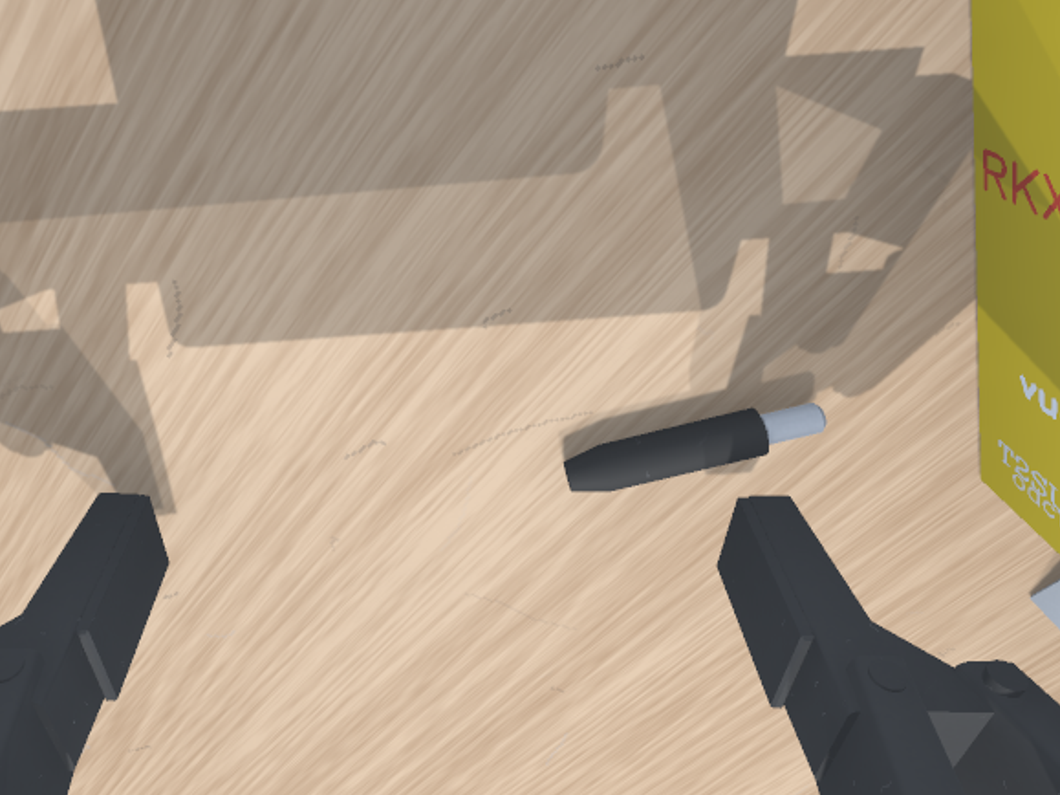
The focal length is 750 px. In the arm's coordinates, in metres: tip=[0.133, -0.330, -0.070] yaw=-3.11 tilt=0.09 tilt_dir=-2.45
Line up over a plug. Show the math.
Plug: at (689, 447)
Where the gripper would land: (436, 488)
Gap right in the picture ≈ 0.043 m
Gap up in the picture ≈ 0.014 m
Picture right, in the arm's axes = (cos(yaw), sin(yaw)) = (cos(-3.11), sin(-3.11)) = (-1.000, -0.032)
Picture up, in the arm's axes = (-sin(yaw), cos(yaw)) = (0.032, -1.000)
Move = gap right * picture right + gap up * picture up = 0.043 * (-1.000, -0.032) + 0.014 * (0.032, -1.000) = (-0.043, -0.015) m
Goal = tip + move = (0.133, -0.330) + (-0.043, -0.015) = (0.090, -0.345) m
Length of the move = sqrt((-0.043)^2 + (-0.015)^2) = 0.046 m
Lined up before moving (within 0.02 m)? 0.046 >= 0.02, so no
